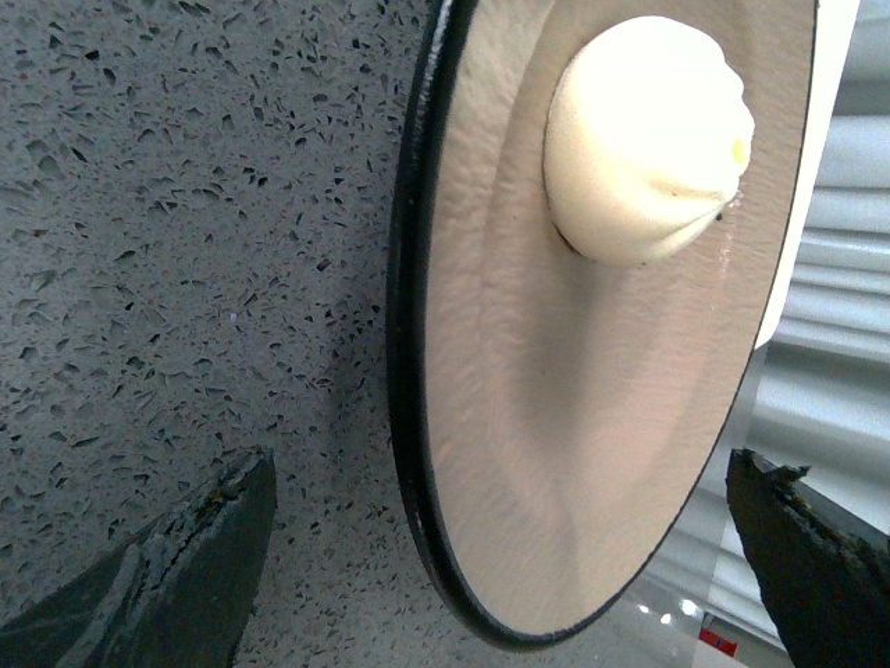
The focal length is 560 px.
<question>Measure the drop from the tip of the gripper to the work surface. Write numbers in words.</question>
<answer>two inches</answer>
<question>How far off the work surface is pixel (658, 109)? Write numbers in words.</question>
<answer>two inches</answer>
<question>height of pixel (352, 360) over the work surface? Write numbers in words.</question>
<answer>zero inches</answer>
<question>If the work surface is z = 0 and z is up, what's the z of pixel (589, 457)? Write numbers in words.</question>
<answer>one inch</answer>
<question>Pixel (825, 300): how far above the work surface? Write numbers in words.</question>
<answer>one inch</answer>
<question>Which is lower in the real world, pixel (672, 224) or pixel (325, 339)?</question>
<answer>pixel (325, 339)</answer>
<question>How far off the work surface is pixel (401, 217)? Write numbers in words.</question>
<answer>two inches</answer>
